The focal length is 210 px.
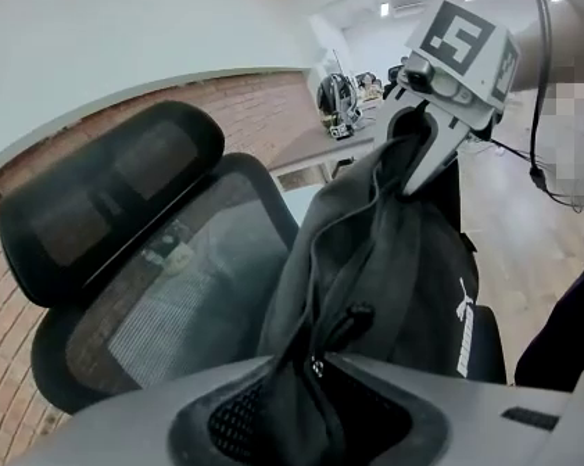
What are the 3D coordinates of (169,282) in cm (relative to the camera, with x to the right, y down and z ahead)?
(-17.4, 6.7, 27.0)

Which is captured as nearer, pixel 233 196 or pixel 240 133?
pixel 233 196

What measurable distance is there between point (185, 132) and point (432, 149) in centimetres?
34.5

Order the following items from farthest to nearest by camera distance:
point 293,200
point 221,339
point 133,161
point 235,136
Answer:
point 235,136
point 293,200
point 221,339
point 133,161

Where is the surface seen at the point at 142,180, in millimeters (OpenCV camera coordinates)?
(-207, -76, 257)

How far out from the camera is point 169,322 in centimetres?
24.9

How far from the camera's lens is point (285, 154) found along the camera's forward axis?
1524 mm

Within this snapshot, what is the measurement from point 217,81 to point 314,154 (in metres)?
0.773

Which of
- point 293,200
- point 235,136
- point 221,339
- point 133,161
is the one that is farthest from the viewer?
point 235,136

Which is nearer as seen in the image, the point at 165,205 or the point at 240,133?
the point at 165,205

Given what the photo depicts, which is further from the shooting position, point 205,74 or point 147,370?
point 205,74

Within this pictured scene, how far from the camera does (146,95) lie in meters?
0.765

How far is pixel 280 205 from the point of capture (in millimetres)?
477

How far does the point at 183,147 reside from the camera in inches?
12.19

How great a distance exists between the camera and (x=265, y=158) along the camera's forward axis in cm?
149.7

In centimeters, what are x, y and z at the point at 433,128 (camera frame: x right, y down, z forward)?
(13.8, -10.7, 17.5)

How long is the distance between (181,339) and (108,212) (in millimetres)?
191

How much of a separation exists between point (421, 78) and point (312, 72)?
2812mm

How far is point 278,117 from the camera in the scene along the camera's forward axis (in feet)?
5.622

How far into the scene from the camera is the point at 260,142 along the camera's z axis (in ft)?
4.813

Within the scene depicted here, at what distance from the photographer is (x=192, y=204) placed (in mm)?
330

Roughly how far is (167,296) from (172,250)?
67mm

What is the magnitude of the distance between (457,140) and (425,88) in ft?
0.201
